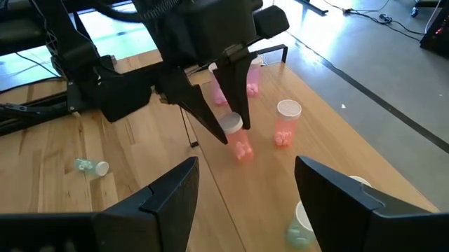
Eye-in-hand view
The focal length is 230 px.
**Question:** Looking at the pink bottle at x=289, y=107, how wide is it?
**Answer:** 22 mm.

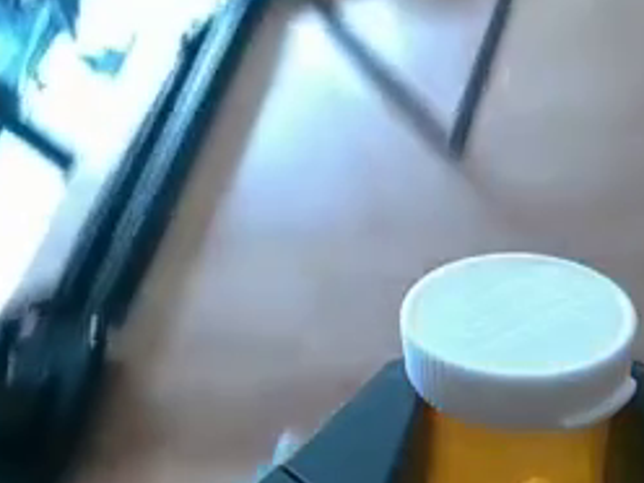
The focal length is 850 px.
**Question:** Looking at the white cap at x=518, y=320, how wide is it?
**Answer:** 24 mm.

